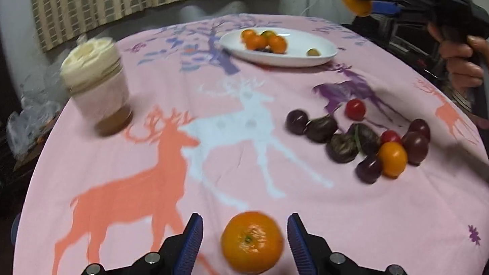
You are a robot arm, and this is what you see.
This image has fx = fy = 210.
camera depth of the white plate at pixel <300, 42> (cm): 44
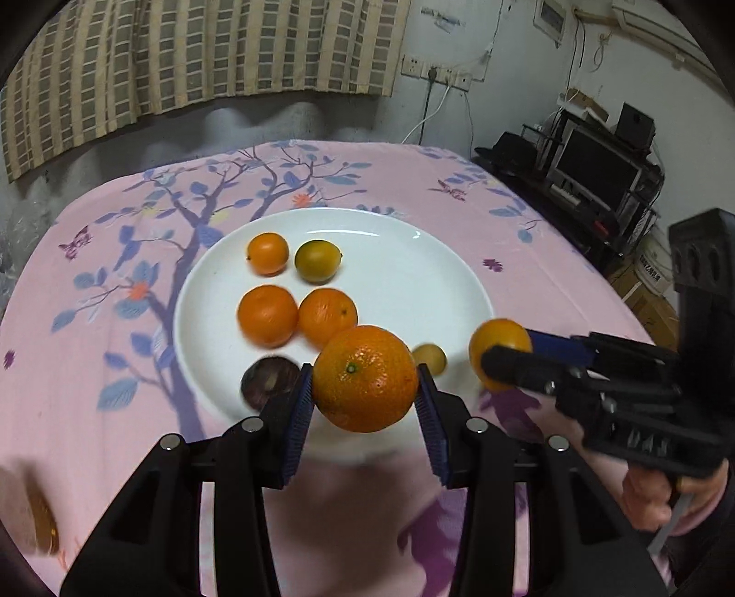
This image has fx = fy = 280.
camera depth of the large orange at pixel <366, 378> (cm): 10
